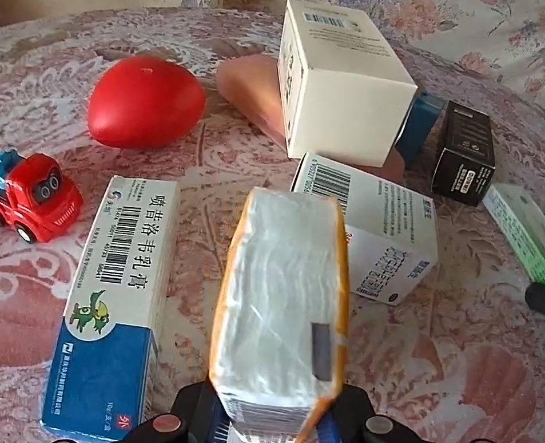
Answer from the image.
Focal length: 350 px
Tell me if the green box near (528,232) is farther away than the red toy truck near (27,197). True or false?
True
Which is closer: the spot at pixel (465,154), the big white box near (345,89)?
The big white box near (345,89)
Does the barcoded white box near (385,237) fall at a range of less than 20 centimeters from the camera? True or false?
True
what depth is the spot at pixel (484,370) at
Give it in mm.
138 millimeters
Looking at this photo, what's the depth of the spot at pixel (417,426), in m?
0.117 meters
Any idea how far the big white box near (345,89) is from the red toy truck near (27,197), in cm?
14.1 centimeters
